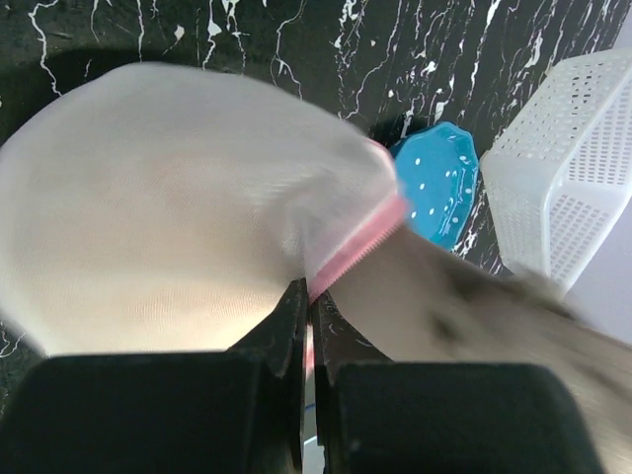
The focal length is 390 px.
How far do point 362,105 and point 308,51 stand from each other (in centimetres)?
7.1

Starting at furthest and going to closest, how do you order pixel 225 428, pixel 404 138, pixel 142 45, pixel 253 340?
pixel 404 138 → pixel 142 45 → pixel 253 340 → pixel 225 428

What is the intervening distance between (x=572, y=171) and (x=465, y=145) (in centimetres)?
38.2

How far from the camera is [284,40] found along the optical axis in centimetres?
25.4

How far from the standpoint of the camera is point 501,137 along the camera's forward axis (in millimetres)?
479

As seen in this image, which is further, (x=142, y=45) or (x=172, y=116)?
(x=142, y=45)

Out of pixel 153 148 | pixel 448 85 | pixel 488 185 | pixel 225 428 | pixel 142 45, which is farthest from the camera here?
pixel 488 185

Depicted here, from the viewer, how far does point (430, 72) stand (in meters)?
0.36

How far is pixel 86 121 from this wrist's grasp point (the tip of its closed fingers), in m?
0.13

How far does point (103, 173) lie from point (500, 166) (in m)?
0.42

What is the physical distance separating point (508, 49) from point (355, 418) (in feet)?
1.64

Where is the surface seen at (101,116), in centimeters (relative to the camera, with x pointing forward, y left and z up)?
(17.9, 10.1, 5.9)

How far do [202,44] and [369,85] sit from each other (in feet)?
0.48

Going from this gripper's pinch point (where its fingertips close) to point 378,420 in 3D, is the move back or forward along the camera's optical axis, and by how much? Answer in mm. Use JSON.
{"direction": "back", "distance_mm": 117}

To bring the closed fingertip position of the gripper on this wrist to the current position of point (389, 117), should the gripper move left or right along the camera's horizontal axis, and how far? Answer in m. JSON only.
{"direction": "right", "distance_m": 0.067}

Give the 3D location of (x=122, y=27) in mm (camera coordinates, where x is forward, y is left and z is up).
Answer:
(195, 99, 109)

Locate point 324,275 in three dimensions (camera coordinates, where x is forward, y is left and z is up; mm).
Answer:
(134, -2, -12)

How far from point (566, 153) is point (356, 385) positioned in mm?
443

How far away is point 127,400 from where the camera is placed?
3.2 cm

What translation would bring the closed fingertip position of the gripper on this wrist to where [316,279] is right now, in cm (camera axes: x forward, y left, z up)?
(-1.5, -0.2, 0.6)

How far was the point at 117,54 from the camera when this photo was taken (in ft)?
0.65

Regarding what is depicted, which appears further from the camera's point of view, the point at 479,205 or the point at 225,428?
the point at 479,205

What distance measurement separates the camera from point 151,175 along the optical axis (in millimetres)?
174

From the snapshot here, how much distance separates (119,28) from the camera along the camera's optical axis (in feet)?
0.64

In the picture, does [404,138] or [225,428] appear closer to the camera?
[225,428]

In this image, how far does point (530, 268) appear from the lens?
1.812 feet

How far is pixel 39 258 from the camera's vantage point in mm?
175
